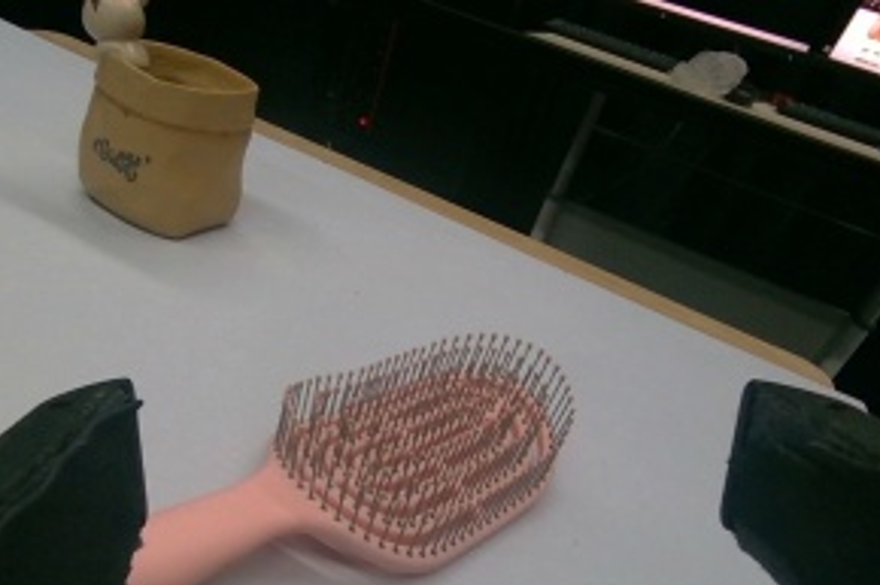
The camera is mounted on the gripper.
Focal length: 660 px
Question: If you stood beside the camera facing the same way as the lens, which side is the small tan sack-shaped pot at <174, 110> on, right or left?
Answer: Left.

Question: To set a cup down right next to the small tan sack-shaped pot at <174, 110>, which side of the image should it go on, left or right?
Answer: Left.

